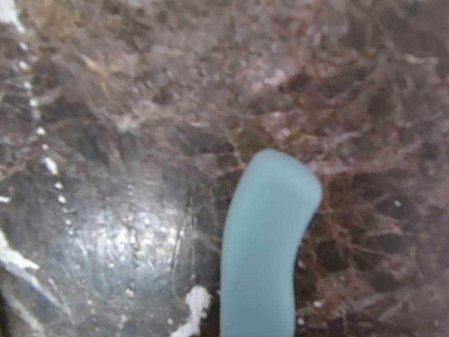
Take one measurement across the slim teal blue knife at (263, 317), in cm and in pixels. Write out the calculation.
Physical size ≈ 1.9 cm
Edge pixels: (219, 311), (295, 322)
Size in the image = sqrt((295 - 219)^2 + (322 - 311)^2) = 77 px
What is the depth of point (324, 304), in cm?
9.0
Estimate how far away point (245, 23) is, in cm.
6.9
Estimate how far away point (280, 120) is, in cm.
7.4
